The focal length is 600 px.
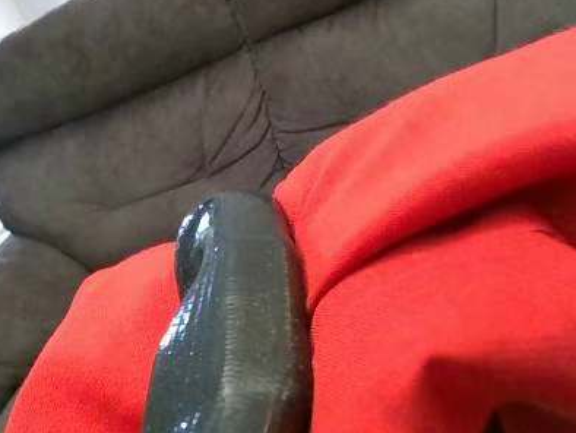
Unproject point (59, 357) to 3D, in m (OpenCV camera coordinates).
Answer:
(-0.037, 0.023, 0.096)

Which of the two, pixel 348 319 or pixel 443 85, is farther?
pixel 443 85

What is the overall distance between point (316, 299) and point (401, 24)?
3.139ft

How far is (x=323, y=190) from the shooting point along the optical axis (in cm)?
8.6

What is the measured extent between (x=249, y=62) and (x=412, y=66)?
297 mm

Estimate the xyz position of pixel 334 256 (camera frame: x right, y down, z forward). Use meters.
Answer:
(0.005, 0.004, 0.067)

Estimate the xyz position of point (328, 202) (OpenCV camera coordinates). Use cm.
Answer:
(0.5, -0.2, 8.1)

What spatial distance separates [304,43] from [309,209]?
38.36 inches

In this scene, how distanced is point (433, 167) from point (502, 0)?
3.117ft

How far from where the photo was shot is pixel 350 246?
6.7 cm

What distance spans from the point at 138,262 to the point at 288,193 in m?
0.037

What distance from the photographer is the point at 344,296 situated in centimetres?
6.3

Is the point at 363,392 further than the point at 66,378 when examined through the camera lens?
No

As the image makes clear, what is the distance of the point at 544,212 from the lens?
0.211 ft

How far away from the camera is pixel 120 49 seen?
1.066m

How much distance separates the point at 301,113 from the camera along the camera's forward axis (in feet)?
3.426

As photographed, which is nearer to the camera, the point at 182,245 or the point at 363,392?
the point at 363,392

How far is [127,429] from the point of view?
0.086 m

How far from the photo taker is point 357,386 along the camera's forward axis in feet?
0.186

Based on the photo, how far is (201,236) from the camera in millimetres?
82

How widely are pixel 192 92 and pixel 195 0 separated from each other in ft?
0.556
